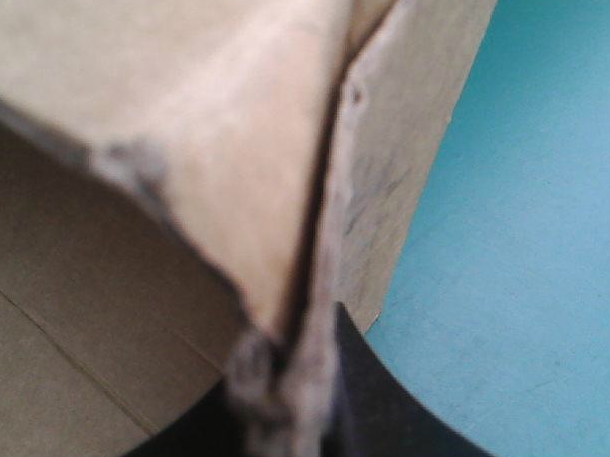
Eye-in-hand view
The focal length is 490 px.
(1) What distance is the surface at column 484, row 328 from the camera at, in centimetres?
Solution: 23
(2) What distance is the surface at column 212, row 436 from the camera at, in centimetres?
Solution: 7
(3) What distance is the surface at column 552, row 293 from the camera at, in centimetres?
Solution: 24
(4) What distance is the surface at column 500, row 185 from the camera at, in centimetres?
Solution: 26
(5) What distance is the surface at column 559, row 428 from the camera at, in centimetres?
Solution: 21
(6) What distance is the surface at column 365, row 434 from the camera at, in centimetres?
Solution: 7
